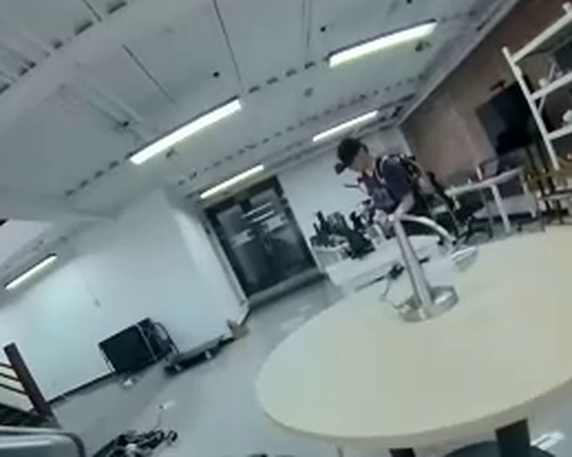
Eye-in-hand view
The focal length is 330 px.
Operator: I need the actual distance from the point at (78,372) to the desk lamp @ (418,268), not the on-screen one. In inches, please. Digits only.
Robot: 231.5
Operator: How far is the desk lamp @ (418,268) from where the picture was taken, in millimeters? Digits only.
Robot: 766
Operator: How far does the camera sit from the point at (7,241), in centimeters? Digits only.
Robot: 399.6
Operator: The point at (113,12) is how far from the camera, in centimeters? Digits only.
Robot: 192.1
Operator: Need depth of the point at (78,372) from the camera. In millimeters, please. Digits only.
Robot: 4640
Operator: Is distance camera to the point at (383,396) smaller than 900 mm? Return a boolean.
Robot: true
